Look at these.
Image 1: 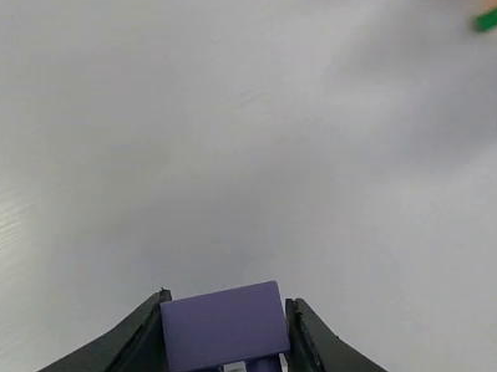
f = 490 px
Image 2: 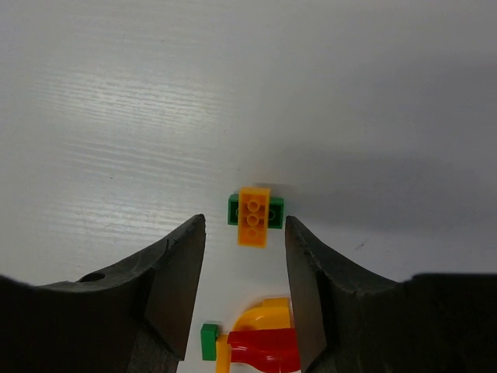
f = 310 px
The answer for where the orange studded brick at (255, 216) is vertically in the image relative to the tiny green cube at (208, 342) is up.
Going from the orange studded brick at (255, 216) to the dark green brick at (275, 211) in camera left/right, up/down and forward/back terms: 12 millimetres to the right, 2 millimetres up and 7 millimetres forward.
